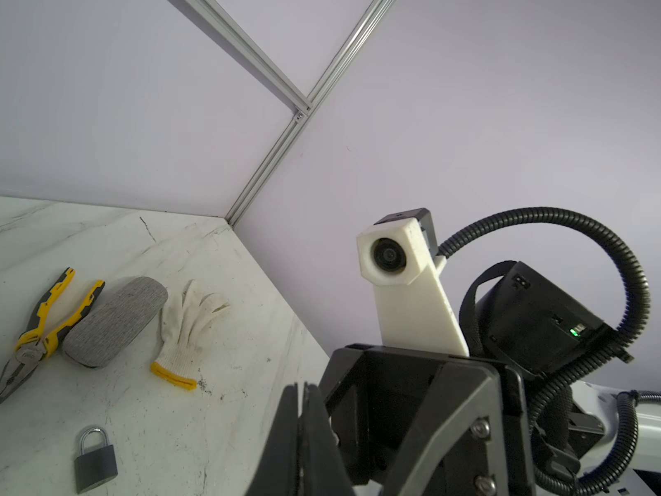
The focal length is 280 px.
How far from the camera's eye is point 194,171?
63.9 cm

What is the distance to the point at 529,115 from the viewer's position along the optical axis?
0.615 m

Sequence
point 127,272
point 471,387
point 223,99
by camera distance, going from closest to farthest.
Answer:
point 471,387
point 127,272
point 223,99

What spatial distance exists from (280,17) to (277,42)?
0.136ft

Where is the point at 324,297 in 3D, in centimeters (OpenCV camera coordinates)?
(-2.1, 12.8, 78.1)

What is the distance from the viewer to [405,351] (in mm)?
166

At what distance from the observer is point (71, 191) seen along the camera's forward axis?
456mm

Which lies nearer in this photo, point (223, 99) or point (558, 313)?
point (558, 313)

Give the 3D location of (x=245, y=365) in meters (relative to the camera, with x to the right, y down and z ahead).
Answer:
(-0.156, 0.198, 0.493)

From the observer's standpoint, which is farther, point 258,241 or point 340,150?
point 258,241

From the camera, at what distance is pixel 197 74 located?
48.7 centimetres

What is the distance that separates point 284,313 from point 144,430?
404 millimetres

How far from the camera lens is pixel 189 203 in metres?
0.700

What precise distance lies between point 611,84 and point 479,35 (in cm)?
25.4

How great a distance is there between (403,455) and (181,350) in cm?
40.4

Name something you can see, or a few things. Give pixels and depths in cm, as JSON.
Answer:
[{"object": "glove", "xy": [188, 331], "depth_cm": 43.4}, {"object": "padlock", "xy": [96, 461], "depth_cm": 25.6}]

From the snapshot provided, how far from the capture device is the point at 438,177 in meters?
0.677

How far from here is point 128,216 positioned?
52.9 cm
